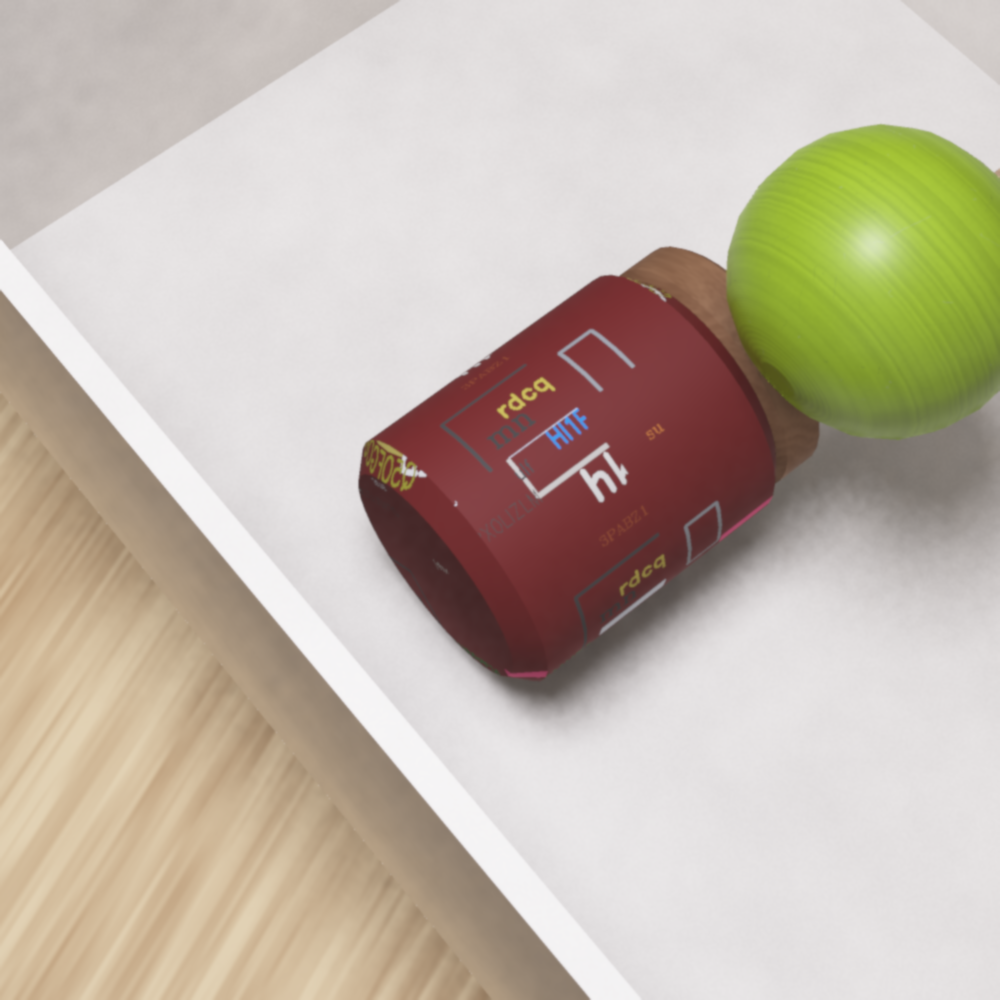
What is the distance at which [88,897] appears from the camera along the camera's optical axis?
1.591 feet

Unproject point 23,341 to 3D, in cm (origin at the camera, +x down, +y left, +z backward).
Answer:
(-3.6, 10.9, -44.4)

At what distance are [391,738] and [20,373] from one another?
0.167 metres

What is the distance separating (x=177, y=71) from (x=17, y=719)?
0.628ft

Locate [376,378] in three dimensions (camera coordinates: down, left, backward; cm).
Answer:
(-3.4, 3.5, -54.6)

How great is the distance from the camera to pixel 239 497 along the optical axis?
1.739ft

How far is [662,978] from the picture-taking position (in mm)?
471

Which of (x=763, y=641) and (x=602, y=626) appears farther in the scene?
(x=763, y=641)

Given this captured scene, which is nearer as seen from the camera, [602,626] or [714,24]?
[602,626]

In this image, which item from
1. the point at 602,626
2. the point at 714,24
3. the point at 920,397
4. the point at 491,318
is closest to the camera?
the point at 920,397

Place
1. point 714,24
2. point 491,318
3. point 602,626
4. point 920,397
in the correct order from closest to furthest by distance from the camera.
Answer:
point 920,397 → point 602,626 → point 491,318 → point 714,24

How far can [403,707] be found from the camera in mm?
503

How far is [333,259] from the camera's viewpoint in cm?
56.4

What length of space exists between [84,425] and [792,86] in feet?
0.847

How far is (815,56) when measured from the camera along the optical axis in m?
0.594

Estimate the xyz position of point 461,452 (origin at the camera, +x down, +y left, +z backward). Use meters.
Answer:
(-0.011, 0.009, -0.453)

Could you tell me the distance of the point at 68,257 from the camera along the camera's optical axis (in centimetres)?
56.5

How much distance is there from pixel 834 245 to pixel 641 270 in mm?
85

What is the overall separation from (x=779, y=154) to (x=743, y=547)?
130 millimetres

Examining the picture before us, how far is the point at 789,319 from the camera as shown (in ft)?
1.383

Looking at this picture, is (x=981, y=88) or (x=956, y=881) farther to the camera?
(x=981, y=88)

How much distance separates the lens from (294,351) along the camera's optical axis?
55.0cm

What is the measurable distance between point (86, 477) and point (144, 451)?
0.105 meters
